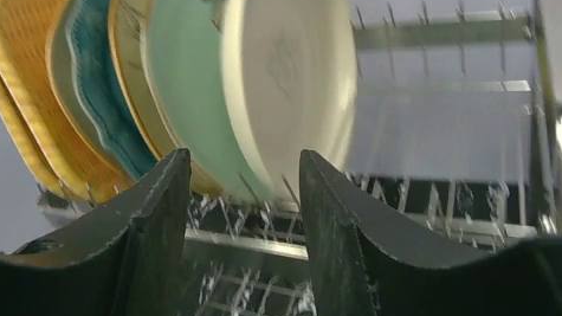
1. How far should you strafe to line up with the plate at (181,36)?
left 1.7 inches
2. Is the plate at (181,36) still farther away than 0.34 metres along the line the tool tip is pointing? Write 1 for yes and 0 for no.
0
